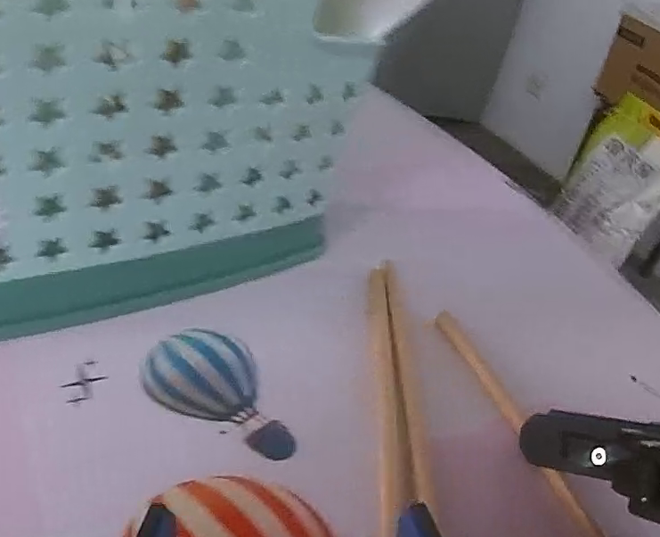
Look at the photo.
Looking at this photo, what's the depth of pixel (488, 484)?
Roughly 0.175 m.
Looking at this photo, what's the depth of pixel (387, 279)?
Roughly 0.259 m.
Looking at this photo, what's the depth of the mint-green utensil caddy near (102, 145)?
Roughly 0.159 m.
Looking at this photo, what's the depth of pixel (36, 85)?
Roughly 0.135 m.
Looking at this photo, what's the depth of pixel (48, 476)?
Roughly 0.138 m.
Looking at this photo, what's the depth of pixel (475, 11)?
Roughly 1.833 m.
